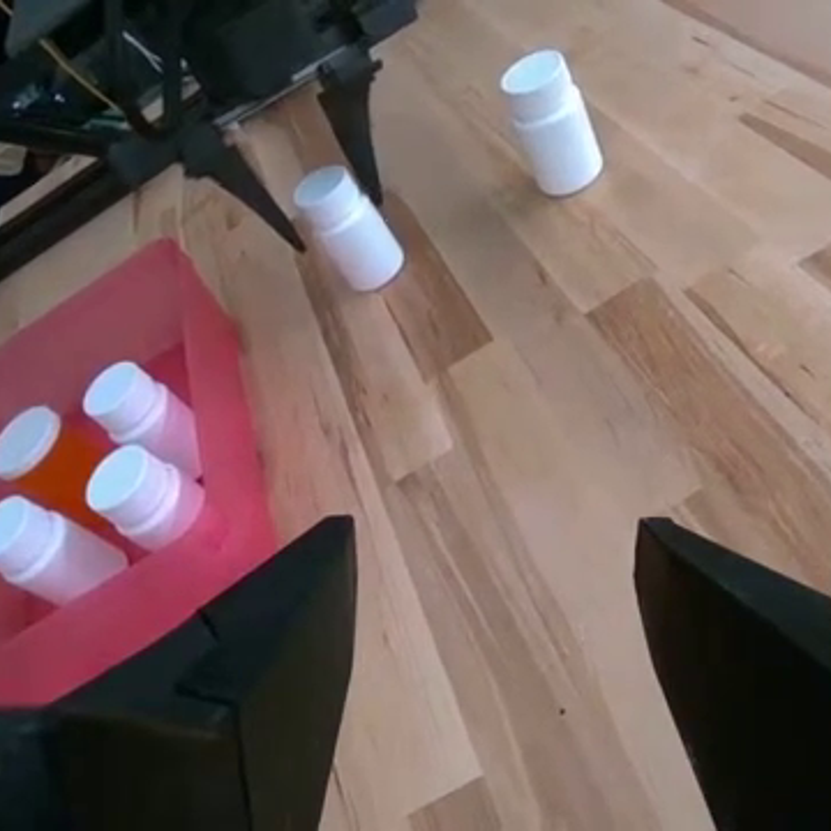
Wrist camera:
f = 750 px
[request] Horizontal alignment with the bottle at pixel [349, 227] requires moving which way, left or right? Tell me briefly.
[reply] I'd say left.
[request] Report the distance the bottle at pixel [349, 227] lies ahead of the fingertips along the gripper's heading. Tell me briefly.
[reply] The bottle at pixel [349, 227] is 0.348 meters ahead.
